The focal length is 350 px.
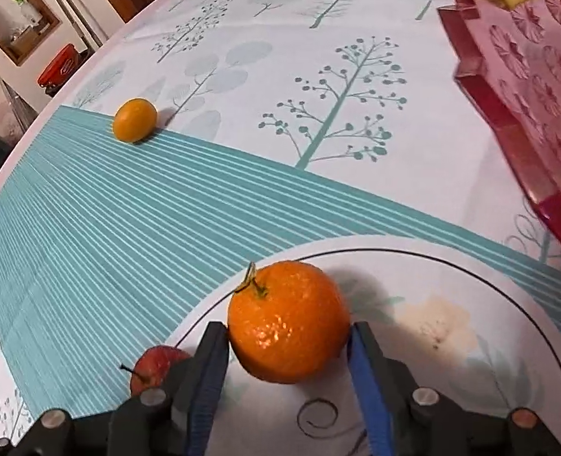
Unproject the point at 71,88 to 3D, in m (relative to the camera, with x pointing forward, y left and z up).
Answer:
(0.407, 0.304, 0.205)

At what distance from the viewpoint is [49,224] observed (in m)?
0.251

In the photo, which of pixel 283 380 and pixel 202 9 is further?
pixel 202 9

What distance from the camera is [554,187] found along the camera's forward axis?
2.41 inches

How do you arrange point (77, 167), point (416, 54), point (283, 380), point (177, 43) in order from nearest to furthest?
point (283, 380) < point (416, 54) < point (77, 167) < point (177, 43)

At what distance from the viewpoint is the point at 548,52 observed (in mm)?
127

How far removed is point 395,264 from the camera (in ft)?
0.457

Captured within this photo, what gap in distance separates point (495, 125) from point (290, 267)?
80mm

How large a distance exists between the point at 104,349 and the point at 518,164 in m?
0.207

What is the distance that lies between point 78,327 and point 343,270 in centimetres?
16.7

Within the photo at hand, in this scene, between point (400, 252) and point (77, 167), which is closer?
point (400, 252)

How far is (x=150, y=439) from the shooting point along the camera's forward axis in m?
0.062

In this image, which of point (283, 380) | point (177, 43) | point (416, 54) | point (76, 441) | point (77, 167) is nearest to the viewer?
point (76, 441)

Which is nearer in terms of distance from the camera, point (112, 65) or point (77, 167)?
point (77, 167)

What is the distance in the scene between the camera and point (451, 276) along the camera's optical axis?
12.8 centimetres

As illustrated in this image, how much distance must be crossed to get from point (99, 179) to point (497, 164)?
274mm

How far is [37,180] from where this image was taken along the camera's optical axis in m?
0.306

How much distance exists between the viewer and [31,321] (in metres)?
0.207

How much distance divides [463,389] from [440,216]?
0.075 m

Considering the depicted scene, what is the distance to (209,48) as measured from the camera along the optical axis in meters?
0.289

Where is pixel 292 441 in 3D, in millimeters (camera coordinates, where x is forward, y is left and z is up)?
(118, -4, -85)

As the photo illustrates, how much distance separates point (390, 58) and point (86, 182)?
0.253 meters

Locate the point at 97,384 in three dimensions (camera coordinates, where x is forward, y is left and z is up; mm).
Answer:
(161, 104, -88)
